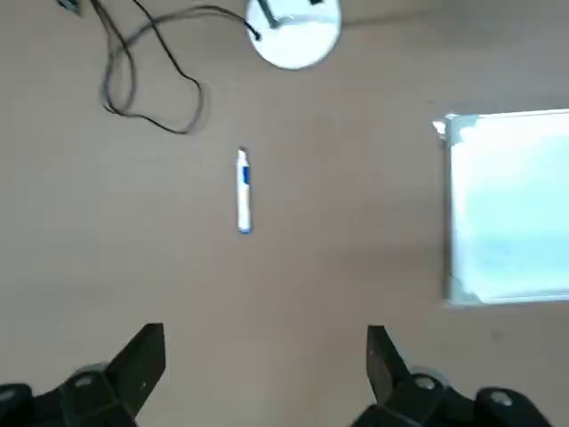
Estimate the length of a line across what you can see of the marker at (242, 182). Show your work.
True span ≈ 13.6 cm
Opposite edges: (242, 148), (244, 233)
Apparent span = sqrt((244 - 242)^2 + (233 - 148)^2) = 85 px
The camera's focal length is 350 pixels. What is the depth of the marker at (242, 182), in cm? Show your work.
Depth = focal length * true span / apparent span = 350 * 13.6 / 85 = 56.0 cm
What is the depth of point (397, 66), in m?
0.523
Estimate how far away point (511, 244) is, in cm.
54.2
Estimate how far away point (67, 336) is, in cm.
59.4
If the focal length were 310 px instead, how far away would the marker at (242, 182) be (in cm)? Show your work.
Depth = focal length * true span / apparent span = 310 * 13.6 / 85 = 49.6 cm
